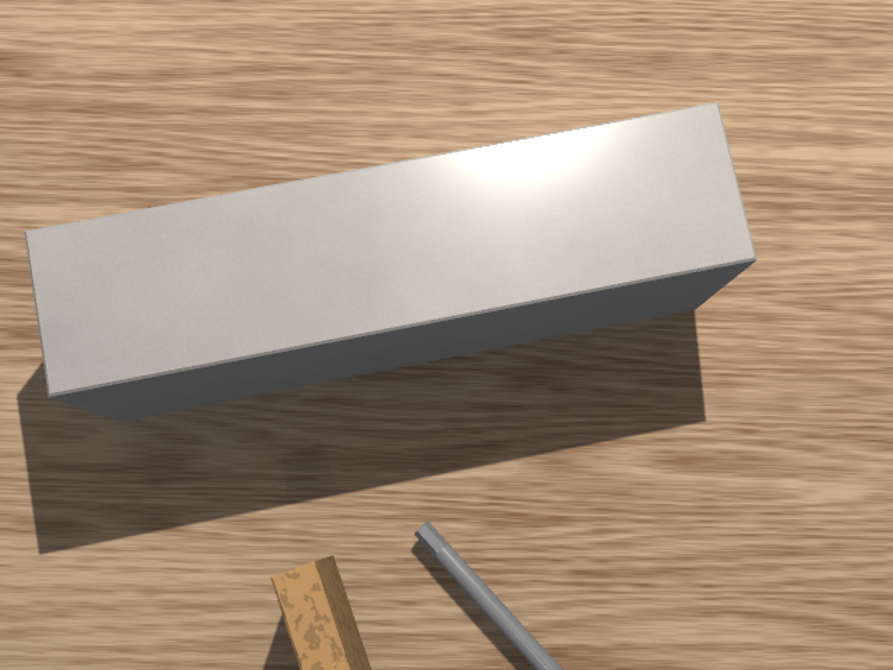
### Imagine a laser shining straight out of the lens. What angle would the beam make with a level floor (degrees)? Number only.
81

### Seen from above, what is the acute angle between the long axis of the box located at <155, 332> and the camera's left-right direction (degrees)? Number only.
11

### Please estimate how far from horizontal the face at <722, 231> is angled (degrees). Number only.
0

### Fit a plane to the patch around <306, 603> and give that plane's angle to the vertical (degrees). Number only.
90

